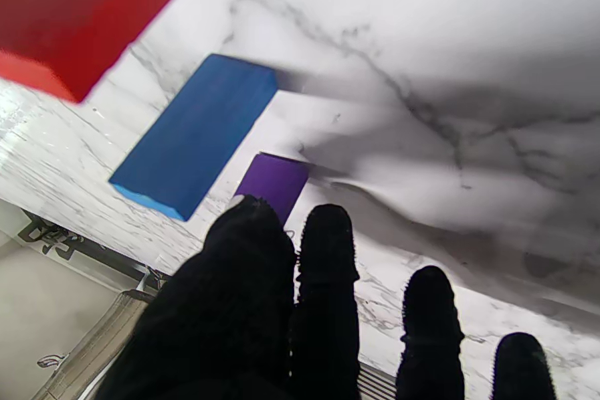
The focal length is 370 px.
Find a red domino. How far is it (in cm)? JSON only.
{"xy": [47, 39], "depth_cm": 4.9}
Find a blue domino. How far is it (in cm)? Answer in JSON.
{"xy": [166, 175], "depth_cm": 8.1}
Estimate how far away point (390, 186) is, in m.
0.11
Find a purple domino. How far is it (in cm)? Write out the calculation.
Pixel: (276, 175)
Edge pixels: (248, 169), (298, 196)
Size in pixels = √((298 − 248)² + (196 − 169)²) = 57 px
Real size ≈ 1.9 cm
Depth = focal length × real size / size in pixels = 370 × 1.9 / 57 = 12.3 cm
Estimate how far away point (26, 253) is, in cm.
75.7
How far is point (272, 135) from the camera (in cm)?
11.5
